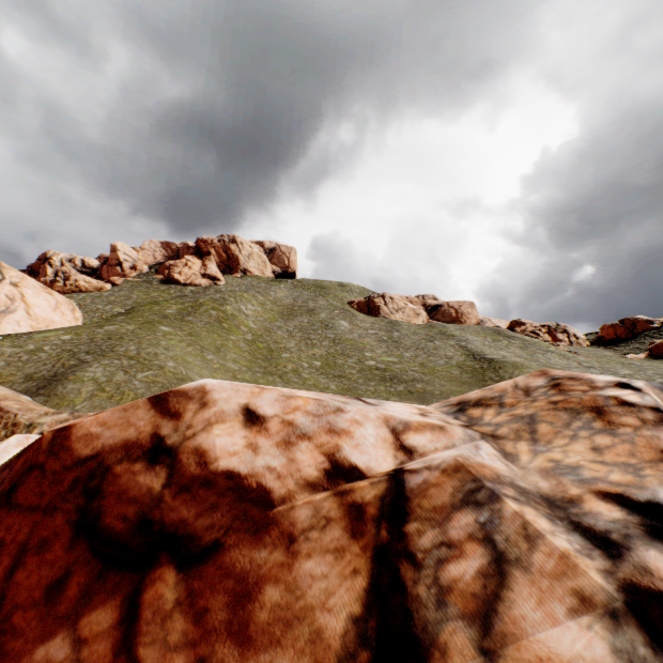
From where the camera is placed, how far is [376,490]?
3917 millimetres

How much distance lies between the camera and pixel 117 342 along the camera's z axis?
24.5 metres

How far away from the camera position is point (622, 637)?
2.70 metres

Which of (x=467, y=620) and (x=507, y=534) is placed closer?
(x=467, y=620)

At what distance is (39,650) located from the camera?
3370 millimetres

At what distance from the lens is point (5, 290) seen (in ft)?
88.1

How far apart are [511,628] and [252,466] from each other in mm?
2978

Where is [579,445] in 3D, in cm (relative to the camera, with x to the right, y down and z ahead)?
(351, 163, 484)

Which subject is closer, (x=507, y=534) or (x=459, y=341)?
(x=507, y=534)

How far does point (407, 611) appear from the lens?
3.13 meters

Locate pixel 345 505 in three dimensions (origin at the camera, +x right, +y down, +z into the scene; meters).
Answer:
(0.16, 1.96, 3.84)

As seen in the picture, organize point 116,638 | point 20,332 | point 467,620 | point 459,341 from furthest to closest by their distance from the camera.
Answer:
point 459,341 → point 20,332 → point 116,638 → point 467,620

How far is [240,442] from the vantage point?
175 inches

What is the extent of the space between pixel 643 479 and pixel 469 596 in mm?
2686

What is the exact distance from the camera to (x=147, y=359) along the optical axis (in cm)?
2192

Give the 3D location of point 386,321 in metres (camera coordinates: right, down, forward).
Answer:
(9.78, -1.69, 60.75)

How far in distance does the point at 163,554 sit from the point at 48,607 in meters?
1.22

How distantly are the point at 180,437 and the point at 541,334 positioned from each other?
60.2 meters

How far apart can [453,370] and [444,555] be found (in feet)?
105

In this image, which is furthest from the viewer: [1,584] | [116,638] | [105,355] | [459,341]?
[459,341]

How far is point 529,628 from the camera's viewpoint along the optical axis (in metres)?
2.86

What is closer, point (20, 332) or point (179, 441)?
point (179, 441)

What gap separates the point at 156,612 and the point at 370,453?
288cm
